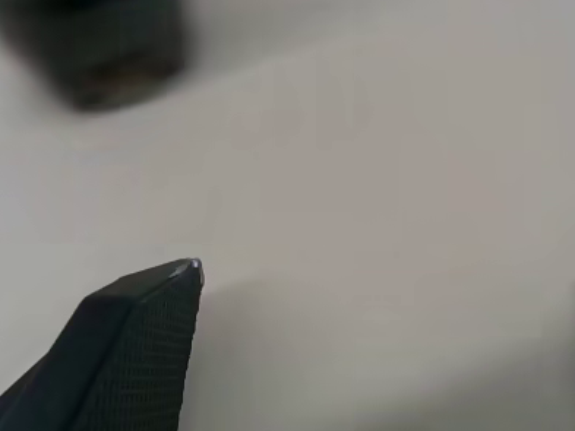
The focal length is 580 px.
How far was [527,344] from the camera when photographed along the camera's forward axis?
0.336ft

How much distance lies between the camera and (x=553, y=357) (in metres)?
0.100

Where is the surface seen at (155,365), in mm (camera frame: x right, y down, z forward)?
(-18, 21, 81)

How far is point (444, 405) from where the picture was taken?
0.325 ft

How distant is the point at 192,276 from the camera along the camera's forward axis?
9.8 cm

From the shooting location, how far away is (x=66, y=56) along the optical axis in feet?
0.447

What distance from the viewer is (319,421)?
0.100 m

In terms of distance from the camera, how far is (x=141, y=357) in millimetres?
76

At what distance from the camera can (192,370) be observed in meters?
0.106

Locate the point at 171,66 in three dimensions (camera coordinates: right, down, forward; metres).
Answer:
(-0.030, -0.039, 0.156)

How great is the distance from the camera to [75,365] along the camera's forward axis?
0.217 feet
